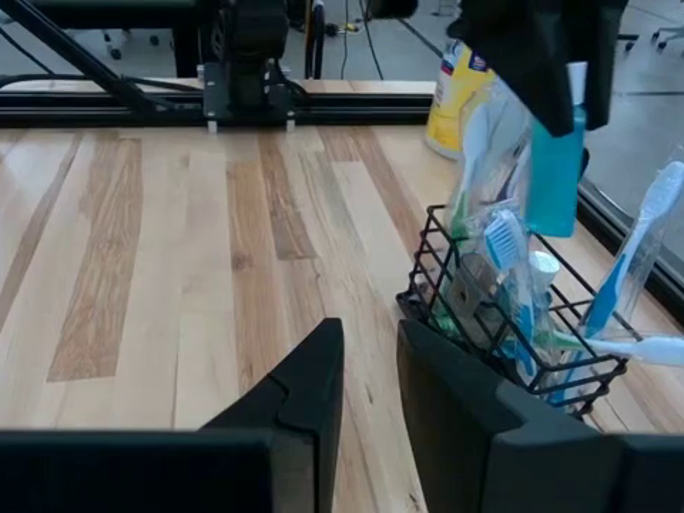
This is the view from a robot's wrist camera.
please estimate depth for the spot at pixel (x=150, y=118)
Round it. 61 cm.
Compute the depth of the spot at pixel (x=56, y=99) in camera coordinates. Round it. 62 cm.
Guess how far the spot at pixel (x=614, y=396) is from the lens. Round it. 36 cm.
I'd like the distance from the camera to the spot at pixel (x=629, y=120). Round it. 319 cm.
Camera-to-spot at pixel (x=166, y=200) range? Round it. 50 cm.
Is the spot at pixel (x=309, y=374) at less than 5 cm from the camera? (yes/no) No.
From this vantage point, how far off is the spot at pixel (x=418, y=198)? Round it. 55 cm.
